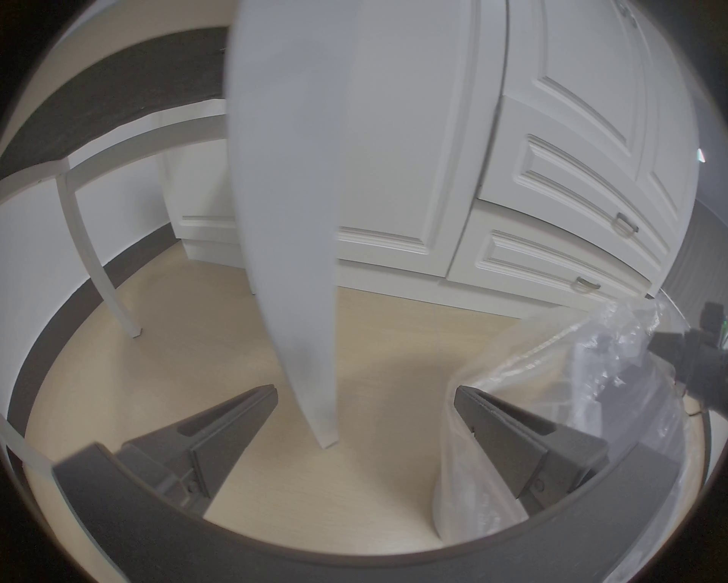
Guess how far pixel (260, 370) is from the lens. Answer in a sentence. The depth is 29.9cm.
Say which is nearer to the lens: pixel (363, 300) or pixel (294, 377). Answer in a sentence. Pixel (294, 377) sits closer.
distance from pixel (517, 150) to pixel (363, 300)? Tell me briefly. roughly 42.5cm
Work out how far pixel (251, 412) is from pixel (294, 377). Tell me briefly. Close to 2.5cm.
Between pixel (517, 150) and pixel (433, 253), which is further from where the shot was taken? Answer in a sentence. Pixel (433, 253) is more distant.
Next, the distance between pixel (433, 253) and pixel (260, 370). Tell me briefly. 39.1cm or so.
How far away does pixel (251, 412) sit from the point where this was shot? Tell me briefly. Approximately 6.9cm.
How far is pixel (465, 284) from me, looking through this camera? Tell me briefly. Somewhere near 41.9cm.
